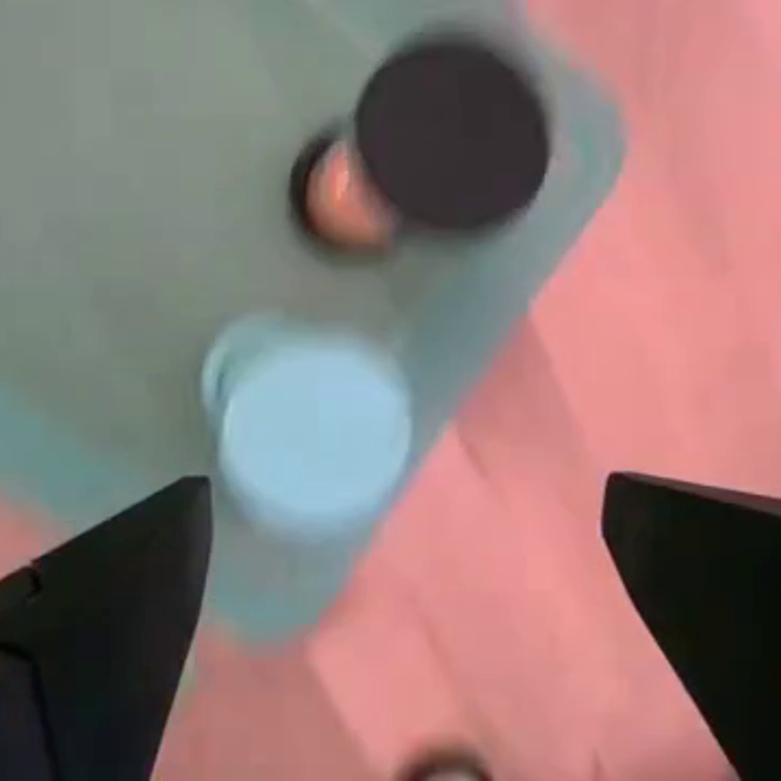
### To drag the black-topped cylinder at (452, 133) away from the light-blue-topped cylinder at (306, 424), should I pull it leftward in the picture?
no

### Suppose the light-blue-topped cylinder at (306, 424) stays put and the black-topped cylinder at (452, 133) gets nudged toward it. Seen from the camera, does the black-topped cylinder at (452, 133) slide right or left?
left

